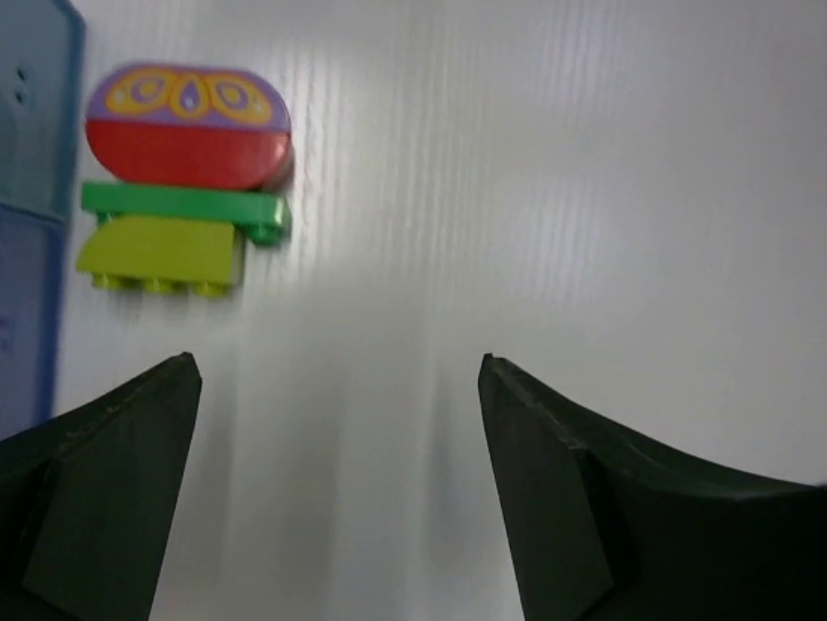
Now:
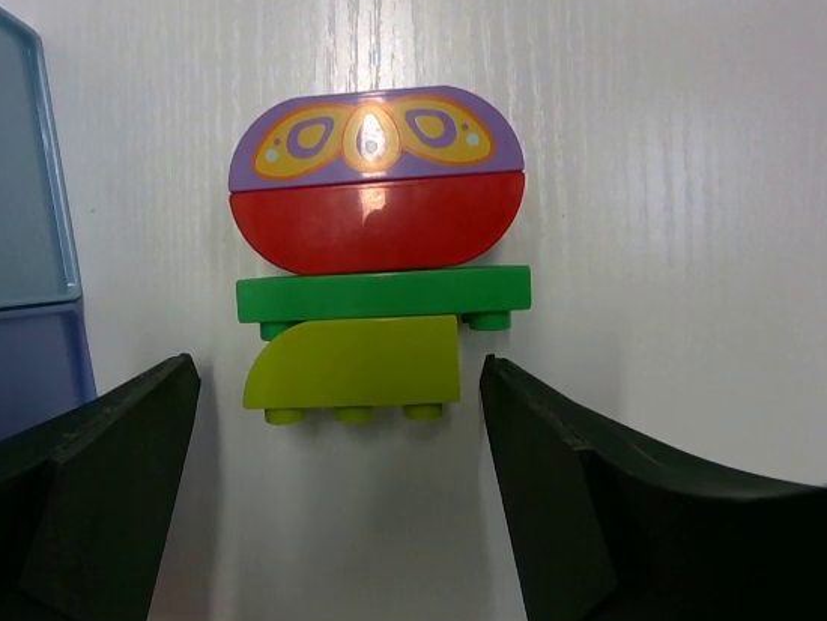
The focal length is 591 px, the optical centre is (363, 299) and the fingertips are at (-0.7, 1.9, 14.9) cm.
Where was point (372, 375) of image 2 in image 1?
[168, 256]
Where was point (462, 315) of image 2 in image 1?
[236, 224]
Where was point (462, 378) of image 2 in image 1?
[234, 269]
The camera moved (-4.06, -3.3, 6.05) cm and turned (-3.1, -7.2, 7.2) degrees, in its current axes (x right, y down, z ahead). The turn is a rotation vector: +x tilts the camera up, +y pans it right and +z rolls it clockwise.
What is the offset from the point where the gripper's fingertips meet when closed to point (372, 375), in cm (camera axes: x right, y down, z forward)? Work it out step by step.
In image 1: (168, 256)
Lens distortion: small
With the camera's turn undone = (168, 256) rotated by (3.1, 7.2, -7.2) degrees = (241, 245)
Shift in x = 241 − 372 = -131 px
Pixels from centre = 241 − 363 = -122 px
Depth = (focal length × move right − pixels from centre × move ahead) ÷ shift = (591 × (-4.06) − (-122) × 6.05) ÷ (-131) = (-2399.46 − (-738.1)) ÷ (-131) = -1661.36 ÷ (-131) = 12.7 cm
Right of the camera = (x − centre x) × depth ÷ focal length = (372 − 363) × 12.7 ÷ 591 = 0.2 cm
Down from the camera = (y − centre y) × depth ÷ focal length = (375 − 299) × 12.7 ÷ 591 = 1.6 cm
From the fingertips = (right, down, depth) − fingertips = (0.2, 1.6, 12.7) − (-0.7, 1.9, 14.9) = (0.9, -0.3, -2.2) cm
If I closed now, would that point be between the fingertips? no
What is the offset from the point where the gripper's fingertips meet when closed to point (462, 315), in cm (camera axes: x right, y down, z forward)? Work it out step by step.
In image 1: (236, 224)
Lens distortion: small
With the camera's turn undone = (236, 224) rotated by (3.1, 7.2, -7.2) degrees = (301, 205)
Shift in x = 301 − 462 = -161 px
Pixels from centre = 301 − 363 = -62 px
Depth = (focal length × move right − pixels from centre × move ahead) ÷ shift = (591 × (-4.06) − (-62) × 6.05) ÷ (-161) = (-2399.46 − (-375.1)) ÷ (-161) = -2024.36 ÷ (-161) = 12.6 cm
Right of the camera = (x − centre x) × depth ÷ focal length = (462 − 363) × 12.6 ÷ 591 = 2.1 cm
Down from the camera = (y − centre y) × depth ÷ focal length = (315 − 299) × 12.6 ÷ 591 = 0.3 cm
From the fingertips = (right, down, depth) − fingertips = (2.1, 0.3, 12.6) − (-0.7, 1.9, 14.9) = (2.8, -1.6, -2.3) cm
If I closed now, would that point be between the fingertips? no
